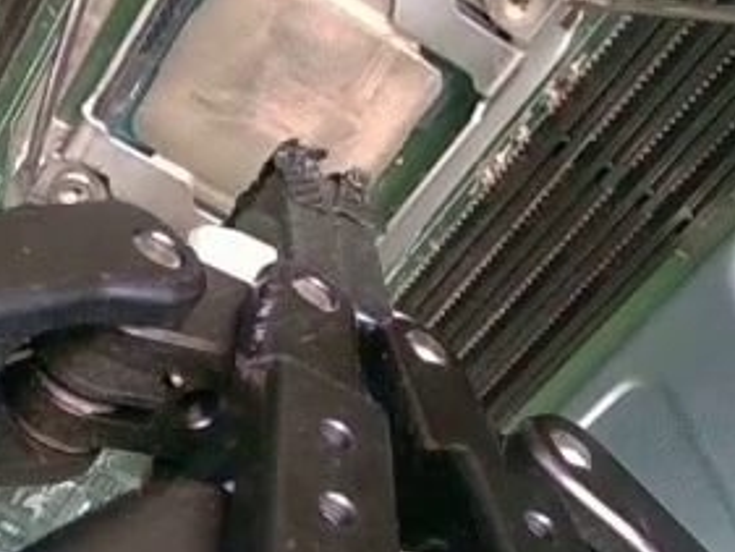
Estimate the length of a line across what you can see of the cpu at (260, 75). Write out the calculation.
True span ≈ 4.3 cm
Edge pixels: (183, 26), (390, 158)
Apparent span = √((390 - 183)² + (158 - 26)²) = 246 px
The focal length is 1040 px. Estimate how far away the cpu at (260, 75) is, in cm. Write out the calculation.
Distance = focal length × true span / apparent span = 1040 × 4.3 / 246 = 18.2 cm
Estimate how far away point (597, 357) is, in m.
0.216
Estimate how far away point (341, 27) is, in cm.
17.1
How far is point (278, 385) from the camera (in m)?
0.095
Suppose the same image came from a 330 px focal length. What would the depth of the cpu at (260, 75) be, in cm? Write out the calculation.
Distance = focal length × true span / apparent span = 330 × 4.3 / 246 = 5.8 cm
